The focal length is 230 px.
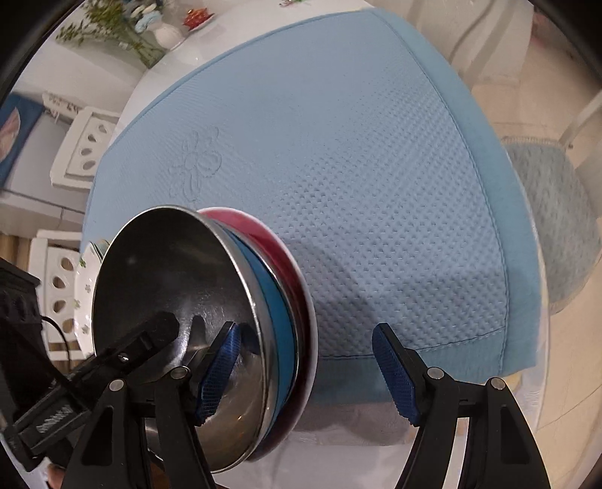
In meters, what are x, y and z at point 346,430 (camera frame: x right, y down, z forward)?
(0.030, 0.114, 0.129)

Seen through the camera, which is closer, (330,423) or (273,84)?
(330,423)

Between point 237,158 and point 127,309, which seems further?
point 237,158

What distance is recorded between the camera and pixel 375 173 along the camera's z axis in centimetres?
14.1

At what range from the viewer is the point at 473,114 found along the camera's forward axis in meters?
0.116

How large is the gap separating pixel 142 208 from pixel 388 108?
0.952ft

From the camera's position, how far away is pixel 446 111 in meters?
0.125

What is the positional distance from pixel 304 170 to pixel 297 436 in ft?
0.640

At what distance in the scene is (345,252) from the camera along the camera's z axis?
14.1 centimetres

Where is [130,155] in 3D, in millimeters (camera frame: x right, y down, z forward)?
(-308, -196, 292)

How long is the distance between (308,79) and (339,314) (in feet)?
0.701

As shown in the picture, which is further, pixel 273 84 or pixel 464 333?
pixel 273 84

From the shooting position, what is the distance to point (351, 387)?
132 millimetres

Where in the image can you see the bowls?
[211,331]

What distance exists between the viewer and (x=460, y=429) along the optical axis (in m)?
0.098

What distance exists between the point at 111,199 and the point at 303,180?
14.56 inches

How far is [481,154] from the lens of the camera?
114 mm

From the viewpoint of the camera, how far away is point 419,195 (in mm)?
129
